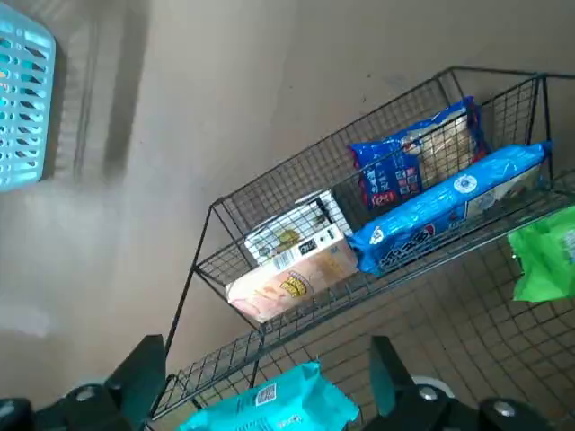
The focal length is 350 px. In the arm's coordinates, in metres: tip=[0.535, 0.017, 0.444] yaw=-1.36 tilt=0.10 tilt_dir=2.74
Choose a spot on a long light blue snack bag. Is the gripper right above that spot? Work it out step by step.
Long light blue snack bag: pixel (386, 240)
Where the gripper would land: (299, 198)
Error right in the image ≈ 0.102 m
Error up in the image ≈ -0.017 m
Image right, in the arm's axes = (cos(yaw), sin(yaw)) = (cos(-1.36), sin(-1.36)) = (0.209, -0.978)
Image up, in the arm's axes = (-sin(yaw), cos(yaw)) = (0.978, 0.209)
Move = error right × image right + error up × image up = 0.102 × (0.209, -0.978) + (-0.017) × (0.978, 0.209) = (0.005, -0.103) m
Goal = tip + move = (0.535, 0.017) + (0.005, -0.103) = (0.540, -0.086) m
Distance to move = √(0.005² + (-0.103)²) = 0.103 m
Lined up (within 0.02 m)? 0.103 ≥ 0.02, so no
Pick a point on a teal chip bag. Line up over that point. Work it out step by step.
Teal chip bag: pixel (296, 400)
Where the gripper would land: (299, 198)
Error right in the image ≈ 0.011 m
Error up in the image ≈ -0.080 m
Image right, in the arm's axes = (cos(yaw), sin(yaw)) = (cos(-1.36), sin(-1.36)) = (0.209, -0.978)
Image up, in the arm's axes = (-sin(yaw), cos(yaw)) = (0.978, 0.209)
Move = error right × image right + error up × image up = 0.011 × (0.209, -0.978) + (-0.080) × (0.978, 0.209) = (-0.076, -0.027) m
Goal = tip + move = (0.535, 0.017) + (-0.076, -0.027) = (0.459, -0.010) m
Distance to move = √((-0.076)² + (-0.027)²) = 0.081 m
Already lined up (within 0.02 m)? 0.081 ≥ 0.02, so no
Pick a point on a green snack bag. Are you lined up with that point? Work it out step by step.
Green snack bag: pixel (544, 244)
Where the gripper would land: (299, 198)
Error right in the image ≈ 0.148 m
Error up in the image ≈ 0.030 m (measured in the arm's xy plane; from this camera angle, the point appears below the landing spot)
Image right, in the arm's axes = (cos(yaw), sin(yaw)) = (cos(-1.36), sin(-1.36)) = (0.209, -0.978)
Image up, in the arm's axes = (-sin(yaw), cos(yaw)) = (0.978, 0.209)
Move = error right × image right + error up × image up = 0.148 × (0.209, -0.978) + 0.030 × (0.978, 0.209) = (0.060, -0.138) m
Goal = tip + move = (0.535, 0.017) + (0.060, -0.138) = (0.595, -0.121) m
Distance to move = √(0.060² + (-0.138)²) = 0.150 m
Lined up (within 0.02 m)? 0.150 ≥ 0.02, so no
